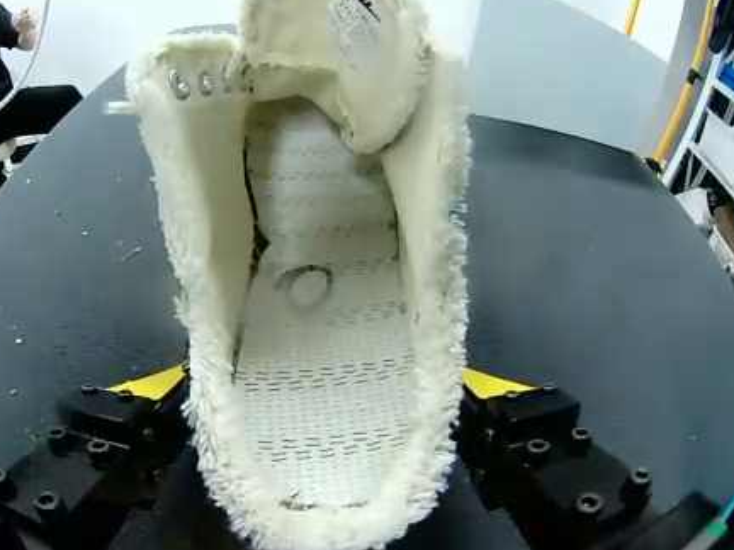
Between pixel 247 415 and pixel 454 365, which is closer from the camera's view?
pixel 454 365

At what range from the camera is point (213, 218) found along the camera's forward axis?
9.6 centimetres

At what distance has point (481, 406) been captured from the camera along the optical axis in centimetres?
8.1

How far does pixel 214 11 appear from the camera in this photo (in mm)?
1070

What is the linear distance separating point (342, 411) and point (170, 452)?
0.177 feet

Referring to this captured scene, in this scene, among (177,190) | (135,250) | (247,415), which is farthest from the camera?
(135,250)

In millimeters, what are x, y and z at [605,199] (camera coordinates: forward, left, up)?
(256, -209, 60)

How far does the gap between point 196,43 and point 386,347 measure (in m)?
0.124

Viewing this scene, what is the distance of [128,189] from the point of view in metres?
0.176

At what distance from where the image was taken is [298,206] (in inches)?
5.99

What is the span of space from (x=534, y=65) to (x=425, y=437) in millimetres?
339

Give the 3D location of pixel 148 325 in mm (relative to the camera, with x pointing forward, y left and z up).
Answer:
(126, 88, -22)

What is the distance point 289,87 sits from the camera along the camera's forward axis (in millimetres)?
136

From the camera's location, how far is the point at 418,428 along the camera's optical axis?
0.251 ft

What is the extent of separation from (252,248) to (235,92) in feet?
0.207

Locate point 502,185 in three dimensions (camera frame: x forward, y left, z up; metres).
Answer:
(0.234, -0.096, 0.060)

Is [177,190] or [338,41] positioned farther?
[338,41]

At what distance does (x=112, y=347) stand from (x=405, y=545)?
0.428ft

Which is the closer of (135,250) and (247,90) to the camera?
(247,90)

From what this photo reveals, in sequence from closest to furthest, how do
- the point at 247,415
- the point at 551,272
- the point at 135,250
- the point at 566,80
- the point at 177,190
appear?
the point at 177,190, the point at 247,415, the point at 135,250, the point at 551,272, the point at 566,80

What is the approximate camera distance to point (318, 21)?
11.1 cm

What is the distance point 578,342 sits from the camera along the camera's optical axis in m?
0.156

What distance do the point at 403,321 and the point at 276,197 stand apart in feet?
0.247
